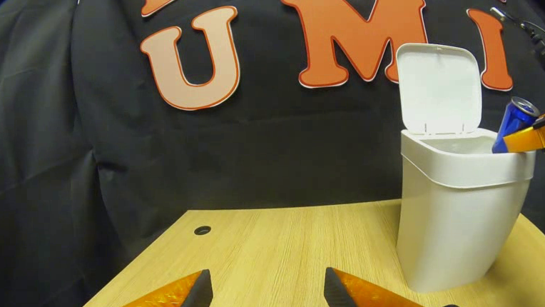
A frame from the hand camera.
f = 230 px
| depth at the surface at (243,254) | 48 centimetres |
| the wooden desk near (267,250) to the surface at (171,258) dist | 25 centimetres |
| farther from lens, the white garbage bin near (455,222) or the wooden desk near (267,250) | the wooden desk |
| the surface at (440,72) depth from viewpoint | 32 centimetres |
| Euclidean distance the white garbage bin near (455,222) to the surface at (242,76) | 52 centimetres |
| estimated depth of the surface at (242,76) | 51 centimetres |
